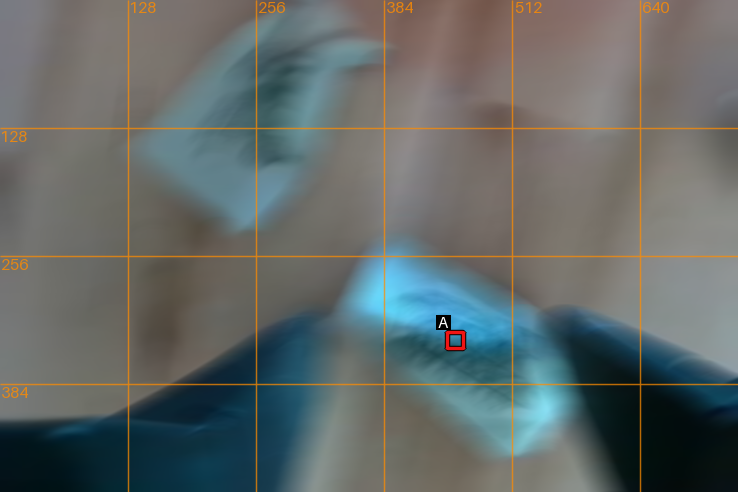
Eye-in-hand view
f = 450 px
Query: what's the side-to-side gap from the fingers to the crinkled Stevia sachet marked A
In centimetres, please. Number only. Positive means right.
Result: 0.2
